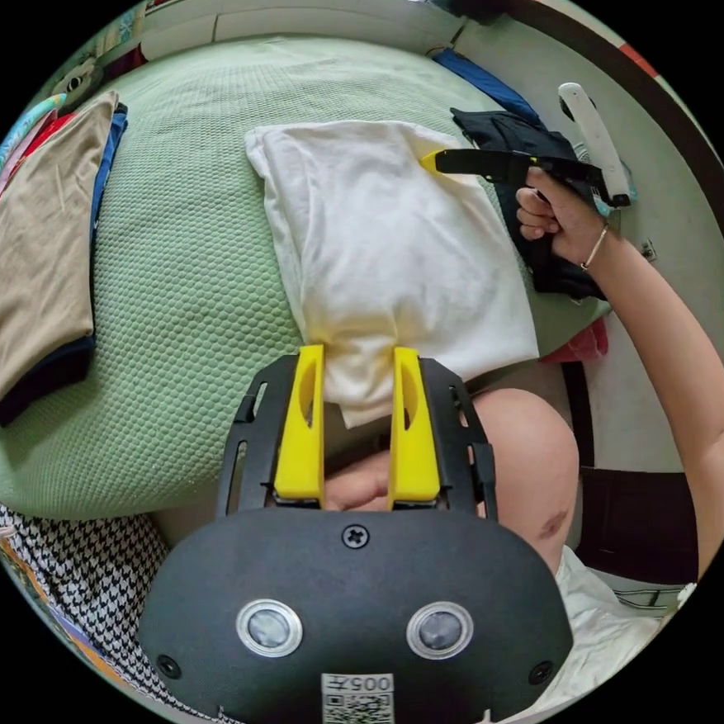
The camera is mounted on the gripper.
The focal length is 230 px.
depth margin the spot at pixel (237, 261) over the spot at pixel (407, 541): 14.5 cm.
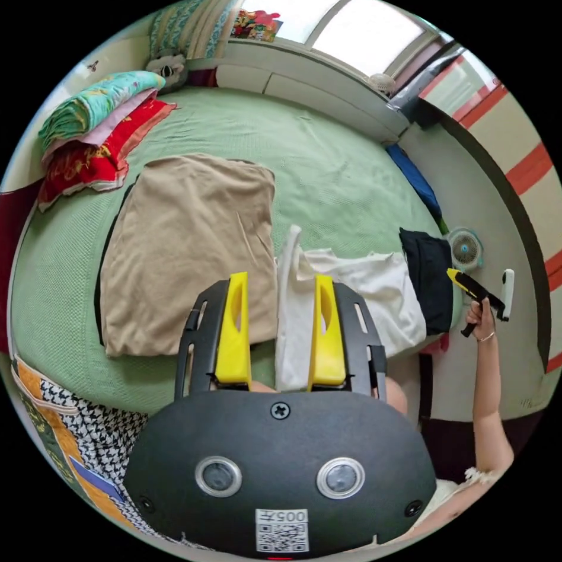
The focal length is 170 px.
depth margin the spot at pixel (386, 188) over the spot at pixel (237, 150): 30.0 cm.
